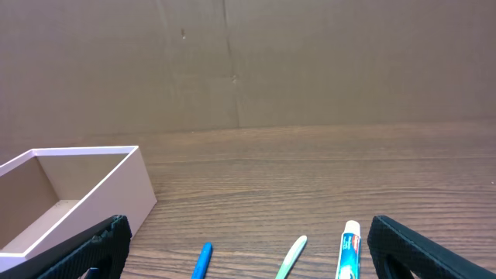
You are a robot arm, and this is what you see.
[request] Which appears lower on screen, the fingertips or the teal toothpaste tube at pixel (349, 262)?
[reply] the teal toothpaste tube at pixel (349, 262)
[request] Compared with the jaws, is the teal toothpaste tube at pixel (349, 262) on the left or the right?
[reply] right
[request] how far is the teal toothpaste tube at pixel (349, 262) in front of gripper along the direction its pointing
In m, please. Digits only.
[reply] 0.111
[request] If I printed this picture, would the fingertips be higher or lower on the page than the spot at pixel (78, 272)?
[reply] higher
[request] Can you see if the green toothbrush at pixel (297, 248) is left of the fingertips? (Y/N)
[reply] N
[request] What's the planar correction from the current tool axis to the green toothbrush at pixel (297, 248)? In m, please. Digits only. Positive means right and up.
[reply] (0.059, -0.166)
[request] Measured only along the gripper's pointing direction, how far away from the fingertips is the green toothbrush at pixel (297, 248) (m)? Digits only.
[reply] 0.141
